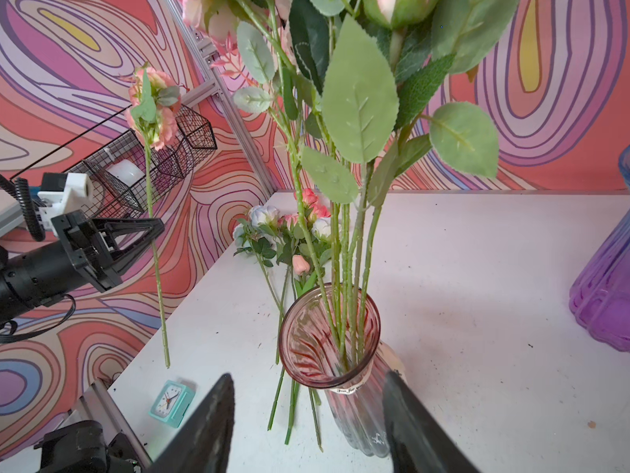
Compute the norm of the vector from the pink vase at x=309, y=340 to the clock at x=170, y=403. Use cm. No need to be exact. 38 cm
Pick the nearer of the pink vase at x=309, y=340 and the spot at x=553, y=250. the pink vase at x=309, y=340
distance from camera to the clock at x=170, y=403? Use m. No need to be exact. 0.48 m
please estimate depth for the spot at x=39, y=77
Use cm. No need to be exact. 51 cm
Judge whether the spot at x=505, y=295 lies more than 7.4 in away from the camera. yes
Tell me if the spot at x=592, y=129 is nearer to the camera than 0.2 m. no
